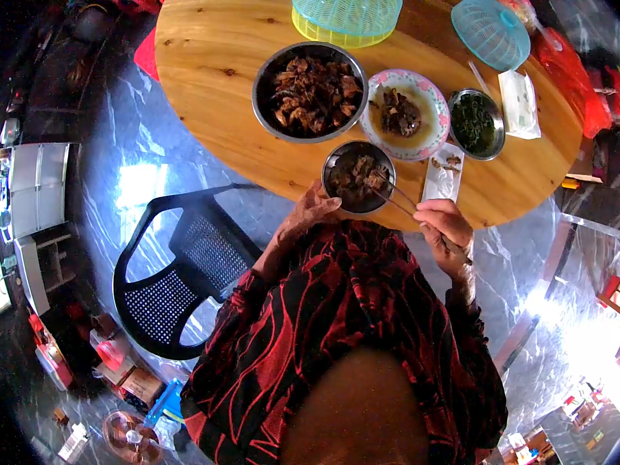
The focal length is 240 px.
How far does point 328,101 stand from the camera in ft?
1.284

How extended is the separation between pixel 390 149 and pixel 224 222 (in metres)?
0.695

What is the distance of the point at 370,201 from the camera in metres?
0.448

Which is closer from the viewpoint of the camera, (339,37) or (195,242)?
(339,37)

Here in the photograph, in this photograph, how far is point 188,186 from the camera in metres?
1.329

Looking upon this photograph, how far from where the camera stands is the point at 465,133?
16.37 inches

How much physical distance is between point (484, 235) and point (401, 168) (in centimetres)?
110.1

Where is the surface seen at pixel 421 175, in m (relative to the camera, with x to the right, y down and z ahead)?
(0.234, -0.121, 0.454)

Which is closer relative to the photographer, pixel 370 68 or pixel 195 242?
pixel 370 68

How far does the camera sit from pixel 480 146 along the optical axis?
0.419 meters

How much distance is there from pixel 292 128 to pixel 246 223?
3.124ft

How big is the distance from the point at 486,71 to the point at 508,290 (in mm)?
1552

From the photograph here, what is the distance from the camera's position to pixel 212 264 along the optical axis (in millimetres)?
980

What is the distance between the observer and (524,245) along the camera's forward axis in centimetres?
115.5

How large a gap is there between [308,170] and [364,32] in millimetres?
333

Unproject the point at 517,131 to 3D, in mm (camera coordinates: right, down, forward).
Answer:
(488, -244, 364)

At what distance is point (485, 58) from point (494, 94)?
0.104 metres

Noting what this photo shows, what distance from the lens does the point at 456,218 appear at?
0.853ft

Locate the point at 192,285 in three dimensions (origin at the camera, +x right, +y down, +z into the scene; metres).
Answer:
(-0.557, 0.247, 1.008)

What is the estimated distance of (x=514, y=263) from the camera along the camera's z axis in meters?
1.187
